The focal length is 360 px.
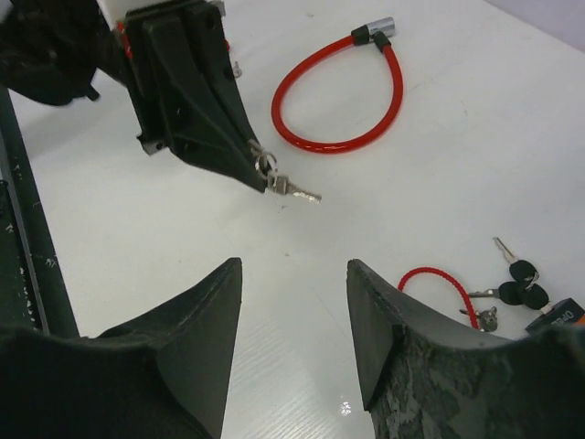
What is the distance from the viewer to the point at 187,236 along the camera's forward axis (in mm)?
422

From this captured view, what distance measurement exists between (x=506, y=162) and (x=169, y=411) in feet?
1.429

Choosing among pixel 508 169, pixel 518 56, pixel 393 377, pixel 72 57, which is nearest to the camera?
pixel 393 377

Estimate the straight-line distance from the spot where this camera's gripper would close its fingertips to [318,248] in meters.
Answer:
0.240

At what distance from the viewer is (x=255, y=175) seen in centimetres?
24.7

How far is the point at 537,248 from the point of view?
0.350 metres

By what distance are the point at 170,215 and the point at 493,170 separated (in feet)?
1.249

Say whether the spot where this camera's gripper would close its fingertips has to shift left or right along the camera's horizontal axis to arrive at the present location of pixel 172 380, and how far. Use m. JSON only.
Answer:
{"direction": "left", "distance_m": 0.022}

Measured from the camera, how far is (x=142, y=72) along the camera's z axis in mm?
222

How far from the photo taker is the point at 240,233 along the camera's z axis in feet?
1.350

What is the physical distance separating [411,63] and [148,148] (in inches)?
15.46

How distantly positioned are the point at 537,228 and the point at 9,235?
2.068ft

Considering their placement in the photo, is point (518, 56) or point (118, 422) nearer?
point (118, 422)

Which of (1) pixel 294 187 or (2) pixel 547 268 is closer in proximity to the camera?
(1) pixel 294 187

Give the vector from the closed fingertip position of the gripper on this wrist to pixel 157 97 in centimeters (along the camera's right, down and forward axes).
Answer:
(-9.2, -10.3, 8.9)

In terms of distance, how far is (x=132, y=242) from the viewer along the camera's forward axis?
43.1 cm

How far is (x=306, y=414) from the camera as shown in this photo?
1.032 feet

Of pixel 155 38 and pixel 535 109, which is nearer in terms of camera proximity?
pixel 155 38

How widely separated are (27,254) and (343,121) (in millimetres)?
441

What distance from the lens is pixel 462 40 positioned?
0.501 m

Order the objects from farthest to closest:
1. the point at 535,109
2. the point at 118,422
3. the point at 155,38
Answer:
the point at 535,109 → the point at 155,38 → the point at 118,422

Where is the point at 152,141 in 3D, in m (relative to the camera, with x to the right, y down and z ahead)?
(-0.106, -0.061, 0.264)

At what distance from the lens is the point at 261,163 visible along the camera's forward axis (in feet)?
0.800

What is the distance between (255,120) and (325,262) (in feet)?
0.758

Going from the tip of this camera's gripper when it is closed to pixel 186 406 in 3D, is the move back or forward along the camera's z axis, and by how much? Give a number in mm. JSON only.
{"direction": "back", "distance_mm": 74}

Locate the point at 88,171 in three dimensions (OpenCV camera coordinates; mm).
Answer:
(-292, -73, 499)

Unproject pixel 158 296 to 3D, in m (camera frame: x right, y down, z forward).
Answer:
(-0.151, 0.080, 0.392)
